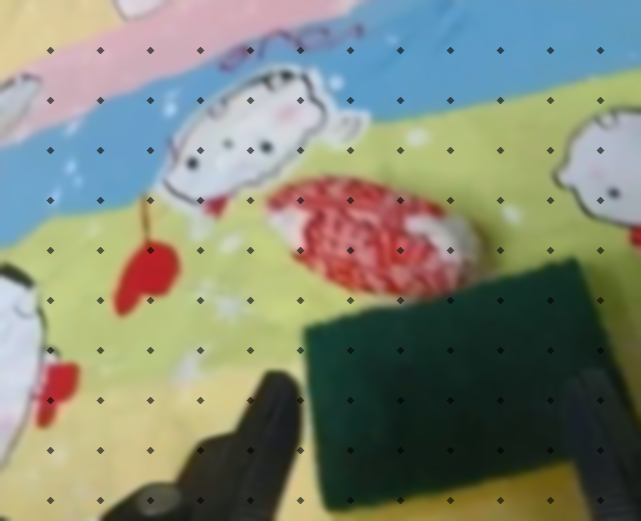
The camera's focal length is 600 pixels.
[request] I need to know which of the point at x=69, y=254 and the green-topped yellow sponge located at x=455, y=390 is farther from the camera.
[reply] From the camera's viewpoint, the farther of the point at x=69, y=254 and the green-topped yellow sponge located at x=455, y=390 is the point at x=69, y=254.
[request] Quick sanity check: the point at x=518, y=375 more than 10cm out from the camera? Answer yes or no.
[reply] yes
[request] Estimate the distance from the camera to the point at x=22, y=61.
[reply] The depth of the point at x=22, y=61 is 53.1cm.
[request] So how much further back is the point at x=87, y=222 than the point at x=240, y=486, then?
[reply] Subtracting the depth of the point at x=240, y=486 from that of the point at x=87, y=222 gives 25.2cm.
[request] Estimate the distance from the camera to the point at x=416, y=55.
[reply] The point at x=416, y=55 appears at a camera distance of 30.2cm.
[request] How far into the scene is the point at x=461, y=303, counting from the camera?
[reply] The camera is separated from the point at x=461, y=303 by 17.6cm.
